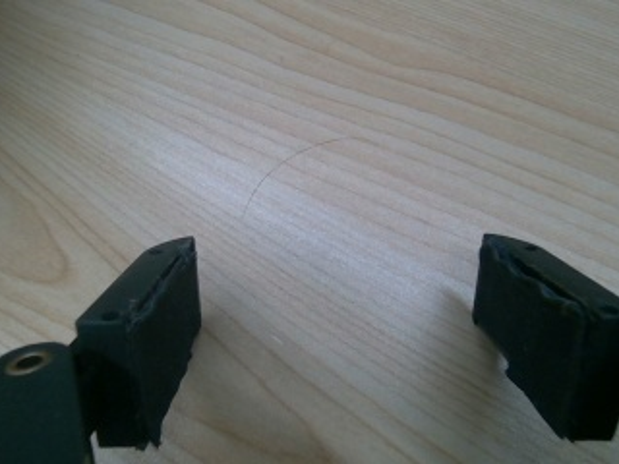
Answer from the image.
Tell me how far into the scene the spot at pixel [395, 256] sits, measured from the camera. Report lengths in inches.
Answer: 4.6 inches or so.
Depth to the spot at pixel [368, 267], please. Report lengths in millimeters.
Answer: 115 millimeters, roughly.
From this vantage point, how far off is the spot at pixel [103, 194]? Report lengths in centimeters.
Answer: About 12.5 centimeters.
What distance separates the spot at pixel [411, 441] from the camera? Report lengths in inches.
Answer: The spot at pixel [411, 441] sits about 3.7 inches away.
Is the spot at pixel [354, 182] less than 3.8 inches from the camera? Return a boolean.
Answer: false
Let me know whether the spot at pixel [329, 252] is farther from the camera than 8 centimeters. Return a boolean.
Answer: true
